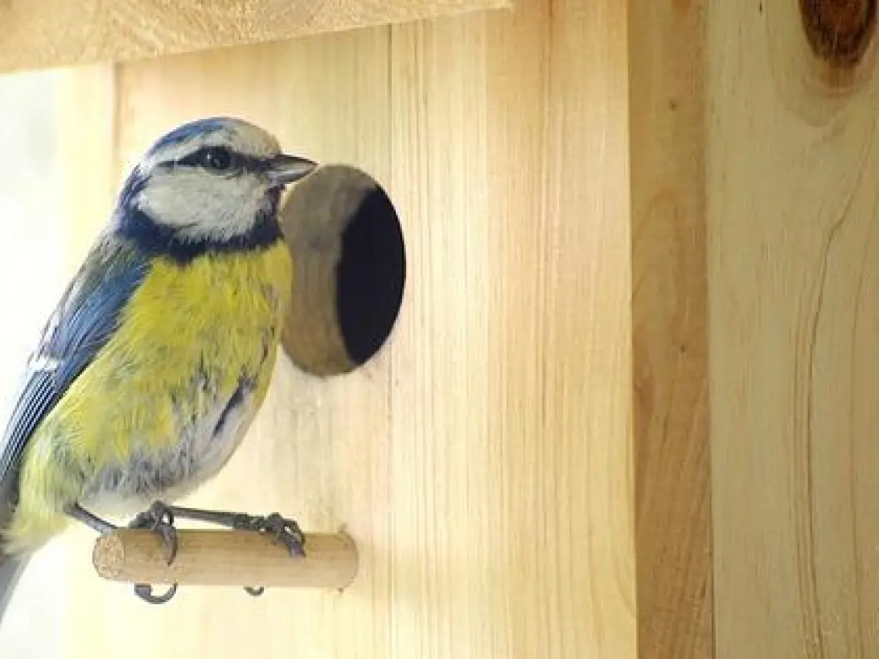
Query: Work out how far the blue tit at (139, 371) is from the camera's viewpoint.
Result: The depth is 19.7 inches.
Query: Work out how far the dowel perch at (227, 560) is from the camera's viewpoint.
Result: The depth is 19.1 inches.
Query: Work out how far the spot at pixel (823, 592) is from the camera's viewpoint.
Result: The depth is 18.4 inches.
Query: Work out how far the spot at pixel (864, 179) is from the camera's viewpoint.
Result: The depth is 18.8 inches.
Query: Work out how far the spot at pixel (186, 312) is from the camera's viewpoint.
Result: The depth is 19.8 inches.
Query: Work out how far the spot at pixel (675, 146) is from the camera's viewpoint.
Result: The depth is 17.9 inches.
